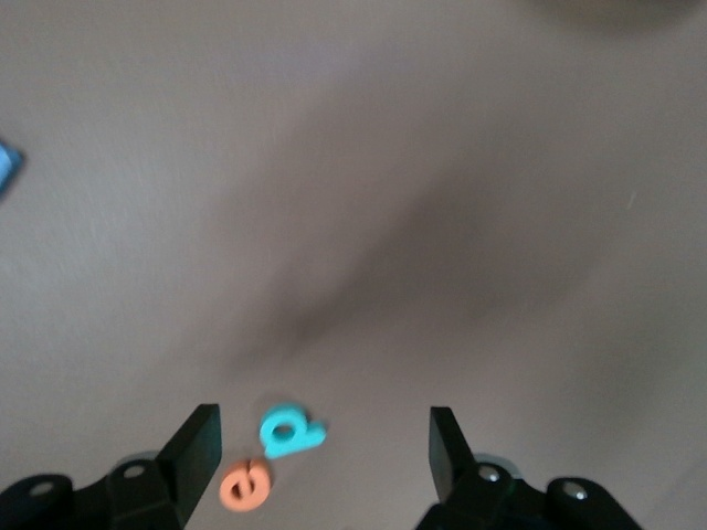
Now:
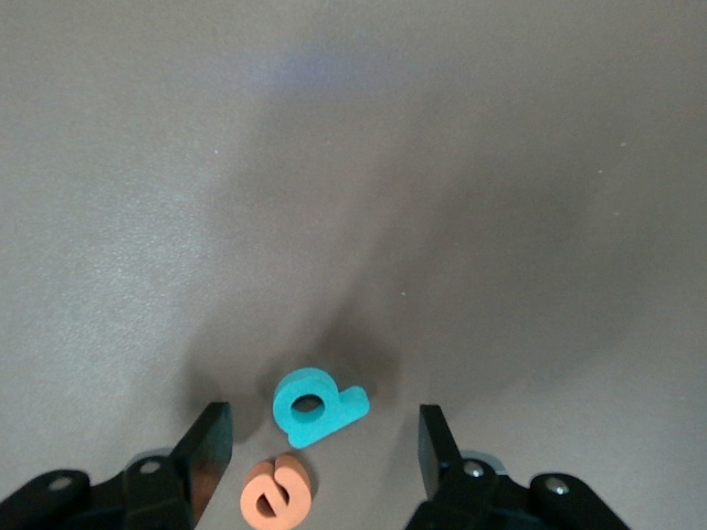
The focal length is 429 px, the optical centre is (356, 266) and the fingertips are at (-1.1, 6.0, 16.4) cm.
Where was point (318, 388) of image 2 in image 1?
[294, 422]
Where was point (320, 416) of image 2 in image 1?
[290, 439]
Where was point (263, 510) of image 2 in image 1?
[234, 494]
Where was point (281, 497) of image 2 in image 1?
[248, 487]
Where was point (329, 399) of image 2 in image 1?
[299, 430]
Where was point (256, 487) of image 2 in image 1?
[234, 478]
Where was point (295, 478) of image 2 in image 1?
[261, 477]
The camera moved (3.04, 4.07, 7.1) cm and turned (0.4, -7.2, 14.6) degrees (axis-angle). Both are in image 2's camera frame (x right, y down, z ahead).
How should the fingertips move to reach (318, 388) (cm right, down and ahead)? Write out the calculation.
Match in image 1: (294, 422)
Lens distortion: small
Without the rotation = (294, 422) rotated by (-0.4, 7.2, -14.6) degrees = (389, 428)
Parallax in x = 389 - 318 = 71 px
Pixels from centre = 389 - 356 = 33 px
Depth = (focal length * move right - pixels from centre * move ahead) / parallax = (429 * 3.04 - 33 * 7.1) / 71 = (1304.16 - 234.3) / 71 = 1069.86 / 71 = 15.1 cm
Right of the camera = (x - centre x) * depth / focal length = (318 - 356) * 15.1 / 429 = -1.3 cm
Down from the camera = (y - centre y) * depth / focal length = (388 - 266) * 15.1 / 429 = 4.3 cm
From the fingertips = (right, down, depth) - fingertips = (-1.3, 4.3, 15.1) - (-1.1, 6.0, 16.4) = (-0.2, -1.7, -1.3) cm
Would closing now pinch that exact spot? no
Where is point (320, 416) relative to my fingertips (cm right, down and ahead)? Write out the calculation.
Match in image 1: (290, 439)
Lens distortion: small
Without the rotation = (290, 439) rotated by (-0.4, 7.2, -14.6) degrees = (390, 446)
Parallax in x = 390 - 320 = 70 px
Pixels from centre = 390 - 356 = 34 px
Depth = (focal length * move right - pixels from centre * move ahead) / parallax = (429 * 3.04 - 34 * 7.1) / 70 = (1304.16 - 241.4) / 70 = 1062.76 / 70 = 15.2 cm
Right of the camera = (x - centre x) * depth / focal length = (320 - 356) * 15.2 / 429 = -1.3 cm
Down from the camera = (y - centre y) * depth / focal length = (416 - 266) * 15.2 / 429 = 5.3 cm
From the fingertips = (right, down, depth) - fingertips = (-1.3, 5.3, 15.2) - (-1.1, 6.0, 16.4) = (-0.2, -0.7, -1.2) cm
Would closing now pinch that exact spot? yes
